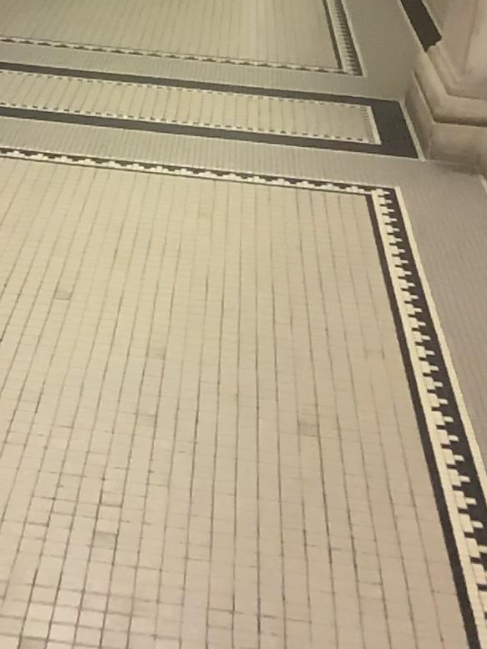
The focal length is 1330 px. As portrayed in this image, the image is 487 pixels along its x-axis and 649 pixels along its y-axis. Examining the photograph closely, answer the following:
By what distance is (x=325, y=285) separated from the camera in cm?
358

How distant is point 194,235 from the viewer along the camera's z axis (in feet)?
12.5

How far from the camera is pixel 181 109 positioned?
15.8ft

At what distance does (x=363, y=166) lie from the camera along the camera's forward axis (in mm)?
4493

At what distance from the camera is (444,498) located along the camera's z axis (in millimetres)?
2732

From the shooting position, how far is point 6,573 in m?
2.34

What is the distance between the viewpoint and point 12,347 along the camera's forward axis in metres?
3.09

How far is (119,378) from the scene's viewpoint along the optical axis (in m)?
3.02

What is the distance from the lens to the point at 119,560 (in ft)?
7.95
